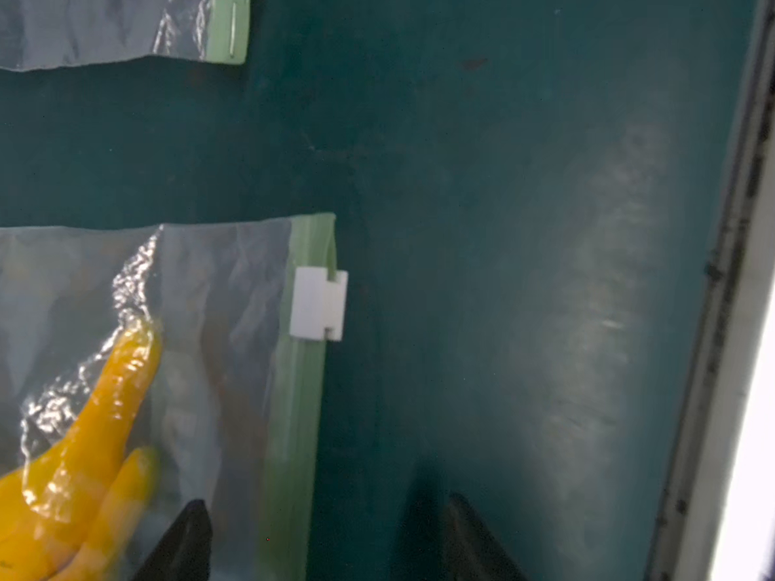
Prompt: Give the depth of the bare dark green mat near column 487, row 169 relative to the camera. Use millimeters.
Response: I'd estimate 111 mm.

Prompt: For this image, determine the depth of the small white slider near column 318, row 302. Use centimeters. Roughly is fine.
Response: Estimated at 12 cm.

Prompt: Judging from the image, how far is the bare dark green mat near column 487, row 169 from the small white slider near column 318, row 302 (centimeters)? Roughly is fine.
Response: Best guess: 5 cm.

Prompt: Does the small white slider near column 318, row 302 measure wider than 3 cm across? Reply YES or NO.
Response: NO

